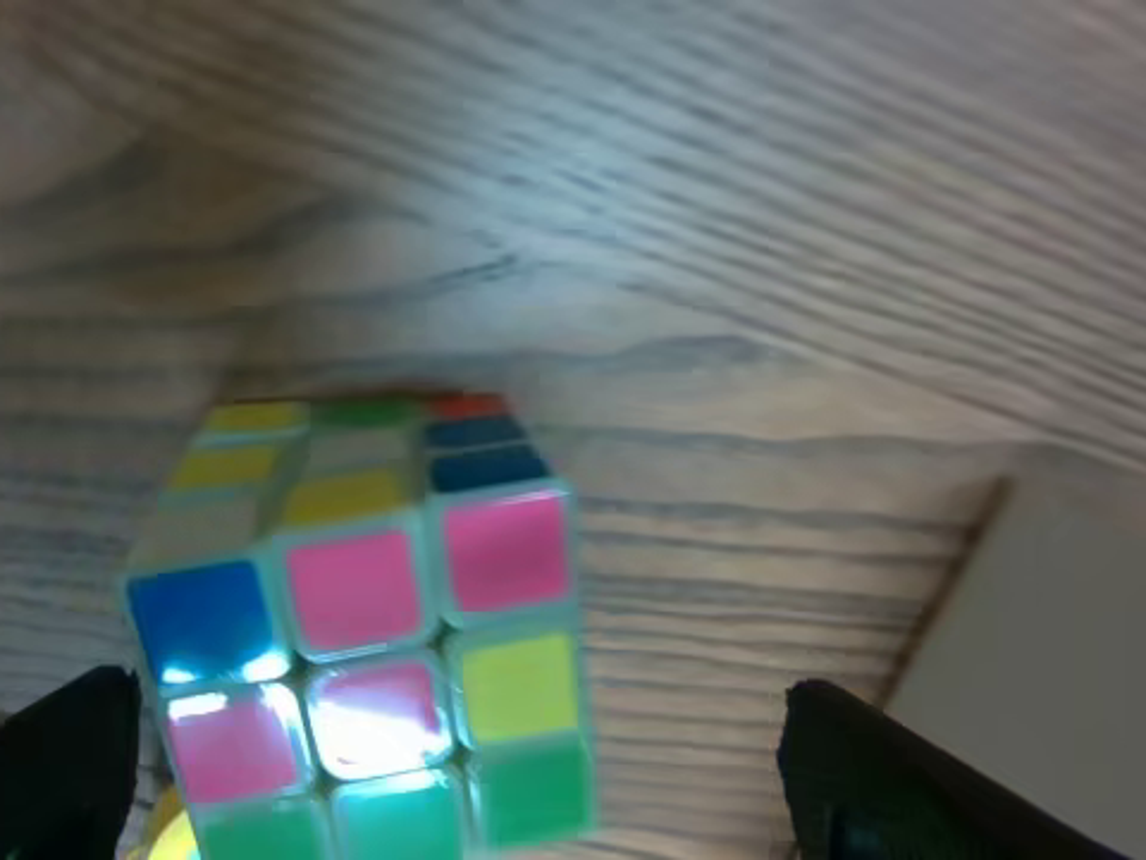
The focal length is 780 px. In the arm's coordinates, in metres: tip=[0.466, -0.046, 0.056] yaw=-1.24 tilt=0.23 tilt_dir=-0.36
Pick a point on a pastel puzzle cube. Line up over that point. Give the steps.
Pastel puzzle cube: at (354, 584)
Spot straight below the gripper: (449, 669)
Error right in the picture: about -0.013 m
Error up in the picture: about 0.013 m
Picture right, in the arm's axes = (cos(yaw), sin(yaw)) = (cos(-1.24), sin(-1.24)) = (0.325, -0.946)
Picture up, in the arm's axes = (-sin(yaw), cos(yaw)) = (0.946, 0.325)
Move = error right * picture right + error up * picture up = -0.013 * (0.325, -0.946) + 0.013 * (0.946, 0.325) = (0.008, 0.017) m
Target = tip + move = (0.466, -0.046) + (0.008, 0.017) = (0.474, -0.029) m
Distance to move = sqrt(0.008^2 + 0.017^2) = 0.019 m
Already lined up (within 0.02 m)? 0.019 < 0.02, so yes
